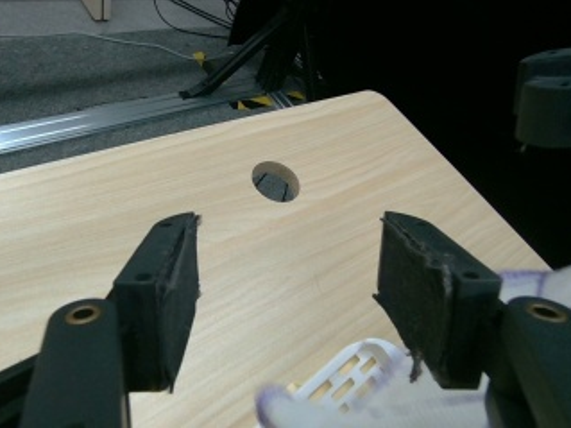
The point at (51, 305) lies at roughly 0.240 m from the camera.
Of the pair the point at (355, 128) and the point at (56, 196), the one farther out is the point at (355, 128).
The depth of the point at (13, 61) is 1.108 m.
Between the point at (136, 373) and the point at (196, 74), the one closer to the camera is the point at (136, 373).
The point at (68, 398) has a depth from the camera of 0.049 m.
